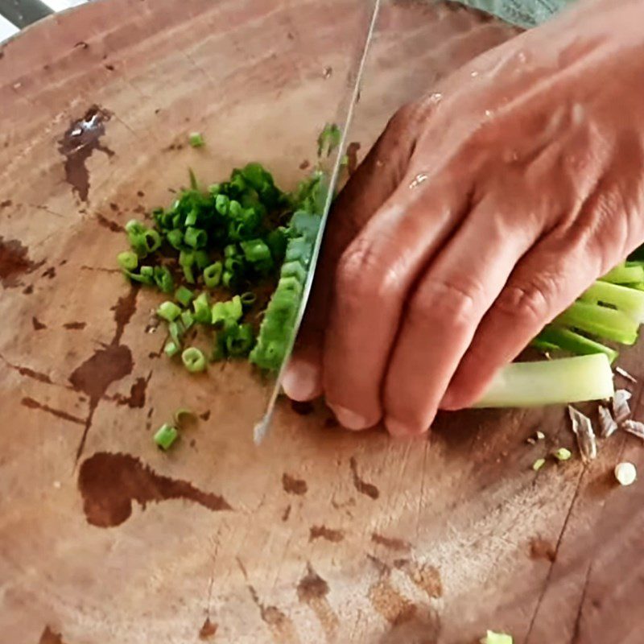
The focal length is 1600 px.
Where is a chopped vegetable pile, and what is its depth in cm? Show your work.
Pixel: (229, 265)
Edge pixels: (171, 357), (328, 127)
Span in pixels = √((328 − 171)² + (357 − 127)²) = 278 px
True span ≈ 8.0 cm
Depth = focal length × true span / span in pixels = 1600 × 8.0 / 278 = 46.0 cm
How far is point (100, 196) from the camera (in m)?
0.476
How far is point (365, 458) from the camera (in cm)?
44.1
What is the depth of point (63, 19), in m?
0.504
